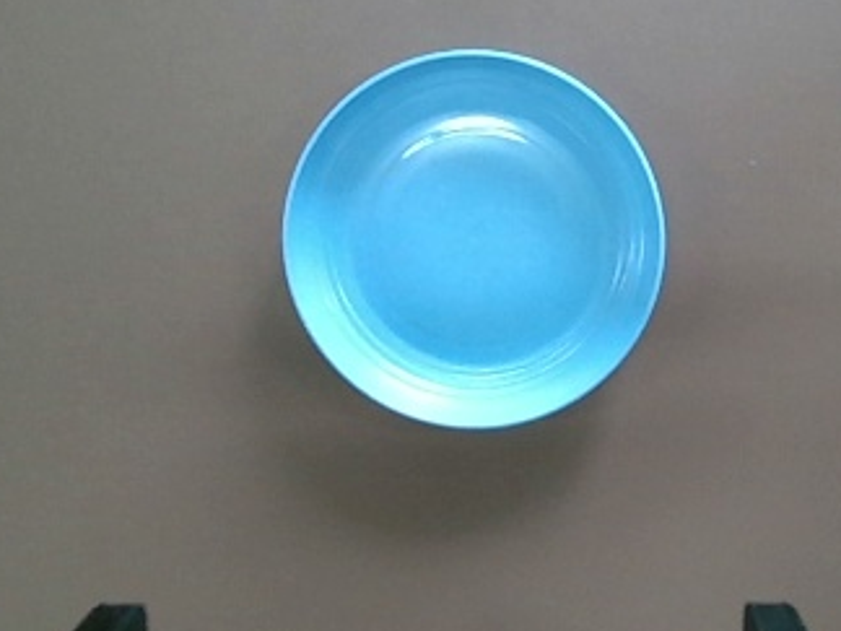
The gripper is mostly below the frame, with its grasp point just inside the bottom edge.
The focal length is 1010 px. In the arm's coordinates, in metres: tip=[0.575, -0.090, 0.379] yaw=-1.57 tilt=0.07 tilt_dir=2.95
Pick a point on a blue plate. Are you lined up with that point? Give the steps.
Blue plate: pixel (473, 240)
Spot straight below the gripper: (502, 250)
Error right in the image ≈ -0.015 m
Error up in the image ≈ 0.006 m
Image right, in the arm's axes = (cos(yaw), sin(yaw)) = (cos(-1.57), sin(-1.57)) = (0.001, -1.000)
Image up, in the arm's axes = (-sin(yaw), cos(yaw)) = (1.000, 0.001)
Move = error right × image right + error up × image up = -0.015 × (0.001, -1.000) + 0.006 × (1.000, 0.001) = (0.006, 0.015) m
Target = tip + move = (0.575, -0.090) + (0.006, 0.015) = (0.581, -0.075) m
Distance to move = √(0.006² + 0.015²) = 0.016 m
Lined up (within 0.02 m)? 0.016 < 0.02, so yes
